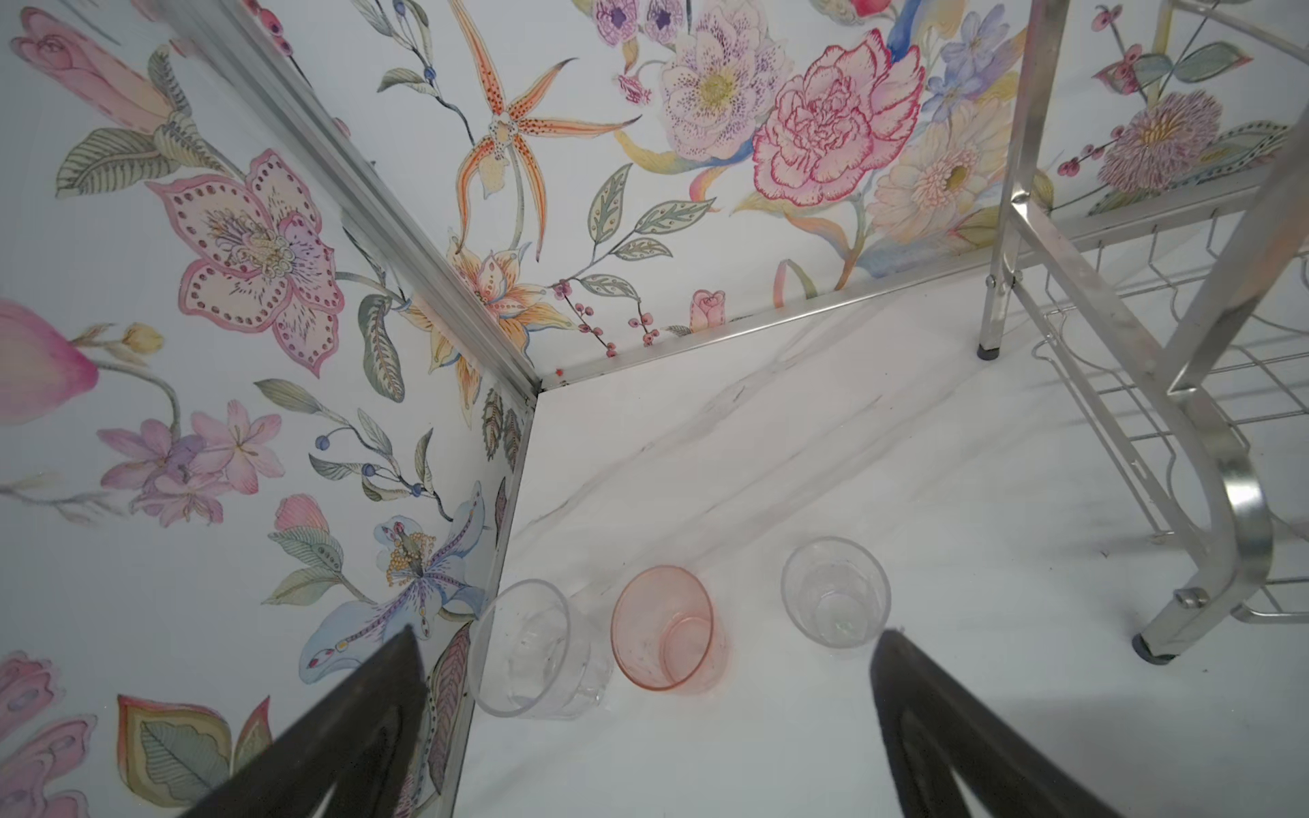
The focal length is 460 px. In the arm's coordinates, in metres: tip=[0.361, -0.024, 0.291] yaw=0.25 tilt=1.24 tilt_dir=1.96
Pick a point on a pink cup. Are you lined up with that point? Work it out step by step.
Pink cup: pixel (665, 628)
Where the gripper would land if lowered vertically: (810, 787)
Gap right in the image ≈ -0.092 m
Gap up in the image ≈ 0.101 m
Image right, in the arm's axes = (cos(yaw), sin(yaw)) = (cos(0.25), sin(0.25)) = (0.969, 0.247)
Image up, in the arm's axes = (-sin(yaw), cos(yaw)) = (-0.247, 0.969)
Move = gap right × image right + gap up × image up = -0.092 × (0.969, 0.247) + 0.101 × (-0.247, 0.969) = (-0.114, 0.075) m
New position = tip + move = (0.361, -0.024) + (-0.114, 0.075) = (0.247, 0.051) m
Length of the move = √((-0.114)² + 0.075²) = 0.136 m
Lined up (within 0.02 m)? 0.136 ≥ 0.02, so no
